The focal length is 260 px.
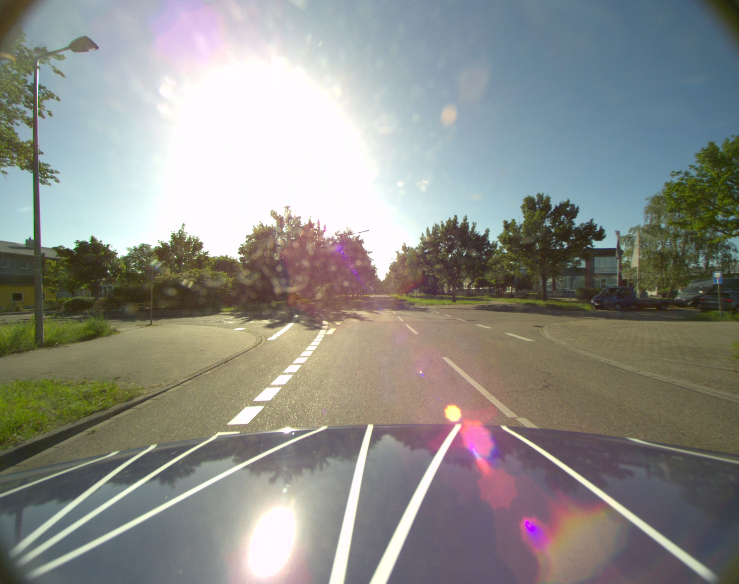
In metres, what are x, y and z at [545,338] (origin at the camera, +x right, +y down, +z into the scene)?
(6.52, 1.63, 9.68)

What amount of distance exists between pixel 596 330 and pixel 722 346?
3650 millimetres

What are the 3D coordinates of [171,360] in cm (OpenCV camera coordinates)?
(-517, 169, 674)

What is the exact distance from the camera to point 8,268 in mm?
32442

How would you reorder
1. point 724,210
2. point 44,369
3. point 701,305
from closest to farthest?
point 44,369, point 724,210, point 701,305

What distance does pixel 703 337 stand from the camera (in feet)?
29.4

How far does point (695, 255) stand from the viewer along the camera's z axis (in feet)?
88.2

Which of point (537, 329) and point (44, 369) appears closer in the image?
point (44, 369)

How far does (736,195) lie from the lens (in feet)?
41.2

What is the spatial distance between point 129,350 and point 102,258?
850 inches

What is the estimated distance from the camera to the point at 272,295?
3877 centimetres

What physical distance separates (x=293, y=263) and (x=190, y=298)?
15498mm

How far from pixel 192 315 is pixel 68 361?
15.5 meters

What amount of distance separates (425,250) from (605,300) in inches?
715

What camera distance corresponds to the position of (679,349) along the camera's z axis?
7.20 meters

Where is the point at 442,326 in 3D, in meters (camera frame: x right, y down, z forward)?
(3.56, 1.59, 12.96)

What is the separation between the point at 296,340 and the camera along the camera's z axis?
9.74 m

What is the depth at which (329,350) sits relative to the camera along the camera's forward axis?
7.80 meters

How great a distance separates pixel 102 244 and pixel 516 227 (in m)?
39.3

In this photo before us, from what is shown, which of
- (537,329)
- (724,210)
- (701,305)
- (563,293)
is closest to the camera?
(537,329)

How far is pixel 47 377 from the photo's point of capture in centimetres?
526

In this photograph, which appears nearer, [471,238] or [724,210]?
[724,210]

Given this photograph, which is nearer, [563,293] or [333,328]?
[333,328]
